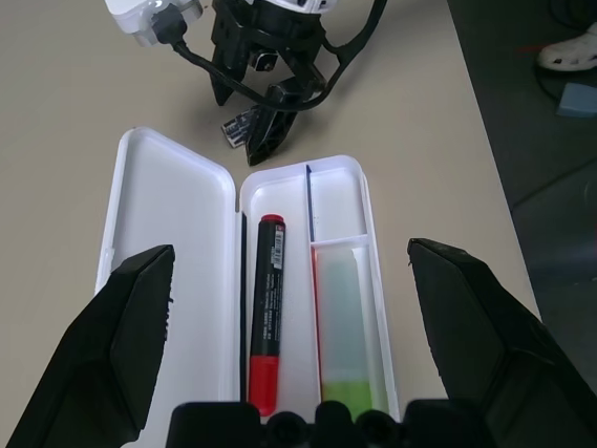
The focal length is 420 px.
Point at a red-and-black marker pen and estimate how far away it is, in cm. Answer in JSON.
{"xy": [267, 307], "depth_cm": 25.3}
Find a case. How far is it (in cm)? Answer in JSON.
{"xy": [173, 197], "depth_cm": 25.9}
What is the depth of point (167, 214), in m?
0.251
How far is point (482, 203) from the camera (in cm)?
25.7
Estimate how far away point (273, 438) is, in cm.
6.1
